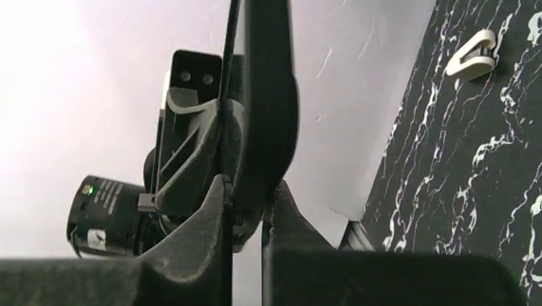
Prompt: Quick sanity check: the point at x=265, y=115 more than 6.1 cm out from the camera?
A: No B: Yes
Response: B

Prompt: Quick sanity check: the point at x=451, y=56 more than 30 cm out from the camera?
A: No B: Yes
Response: B

Prompt: Quick sanity check: the point at x=383, y=183 more than 40 cm out from the camera?
A: No B: Yes
Response: B

Prompt: Quick sanity check: the point at x=532, y=59 more than 30 cm out from the camera?
A: Yes B: No
Response: A

Prompt: Quick sanity check: the point at x=79, y=96 more than 46 cm out from the camera?
A: Yes B: No
Response: A

Prompt: Quick sanity check: the point at x=58, y=27 more than 100 cm out from the camera?
A: Yes B: No
Response: B

Prompt: Please compute the straight-line distance between the point at x=383, y=183 and the point at x=79, y=96.
A: 22.9 cm B: 34.7 cm C: 79.9 cm D: 52.7 cm
Response: D

Prompt: What's the distance from my viewpoint to the point at x=285, y=78?
A: 13.5 cm B: 9.6 cm
Response: B

